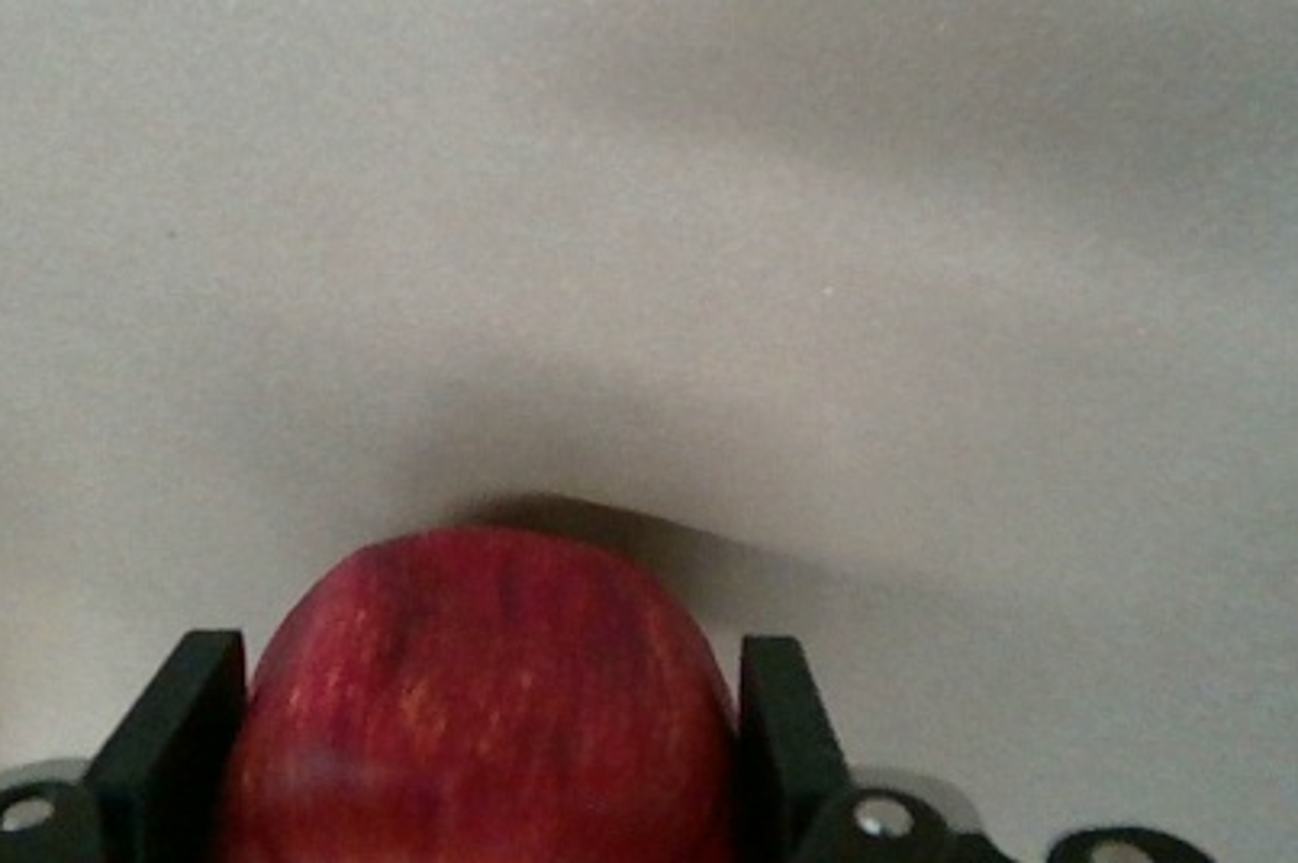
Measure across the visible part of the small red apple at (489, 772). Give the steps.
Physical size: about 5.3 cm
Endpoints: (230, 772), (732, 772)
Size in the image = 732 - 230 = 502 px
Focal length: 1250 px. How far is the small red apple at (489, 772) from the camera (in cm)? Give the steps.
Distance = focal length * physical size / size in the image = 1250 * 5.3 / 502 = 13.2 cm
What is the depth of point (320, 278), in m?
0.174
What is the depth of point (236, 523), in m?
0.190
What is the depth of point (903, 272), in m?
0.156
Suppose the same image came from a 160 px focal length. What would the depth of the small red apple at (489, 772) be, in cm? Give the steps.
Distance = focal length * physical size / size in the image = 160 * 5.3 / 502 = 1.7 cm
